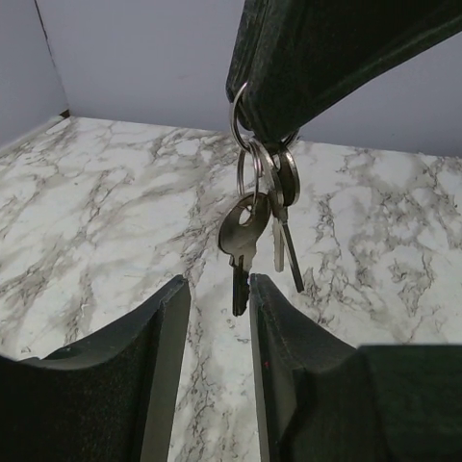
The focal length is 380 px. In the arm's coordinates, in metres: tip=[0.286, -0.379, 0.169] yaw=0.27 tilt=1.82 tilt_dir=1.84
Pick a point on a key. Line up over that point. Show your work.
Key: at (238, 236)
Spot straight below the gripper: (230, 460)
Offset right in the image ~ 0.008 m
Offset up in the image ~ -0.024 m, ignoring height (the point only appears above the landing spot because of the viewpoint)
Image right, in the arm's axes = (cos(yaw), sin(yaw)) = (cos(0.27), sin(0.27)) = (0.964, 0.267)
Image up, in the arm's axes = (-sin(yaw), cos(yaw)) = (-0.267, 0.964)
Move = offset right * image right + offset up * image up = 0.008 * (0.964, 0.267) + (-0.024) * (-0.267, 0.964) = (0.014, -0.021) m
Goal = tip + move = (0.286, -0.379) + (0.014, -0.021) = (0.300, -0.400) m
Distance to move = sqrt(0.014**2 + (-0.021)**2) = 0.025 m
Lined up before moving (within 0.02 m)? 0.025 >= 0.02, so no
